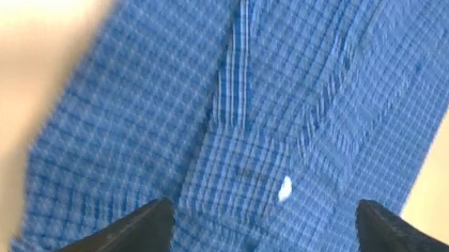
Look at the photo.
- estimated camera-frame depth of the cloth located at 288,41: 9.7 inches
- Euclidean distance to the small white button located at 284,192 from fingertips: 4.9 inches
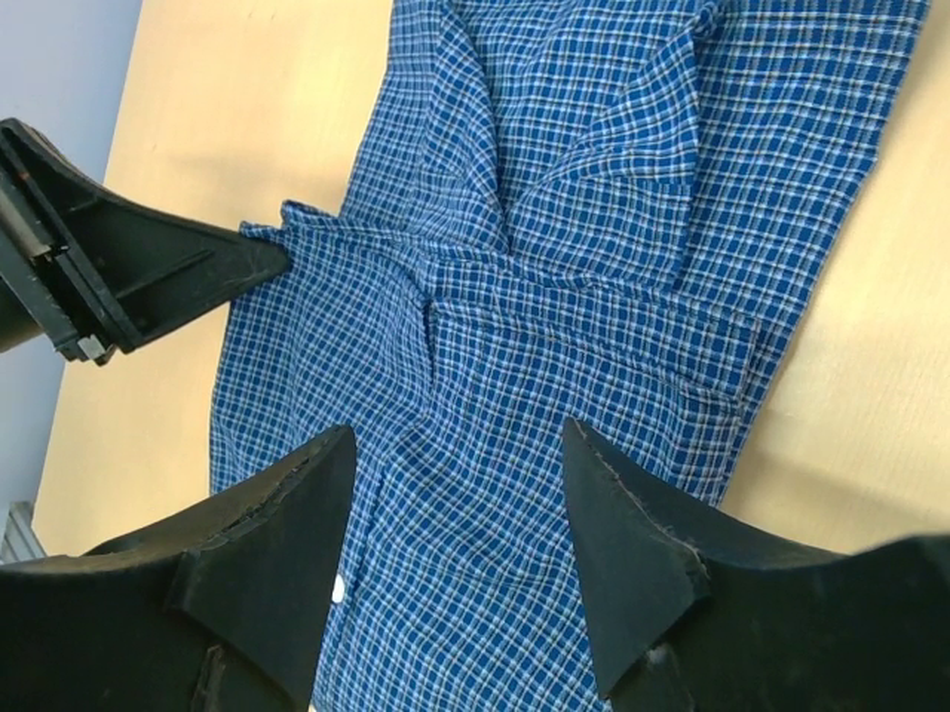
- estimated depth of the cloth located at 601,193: 9.2 inches
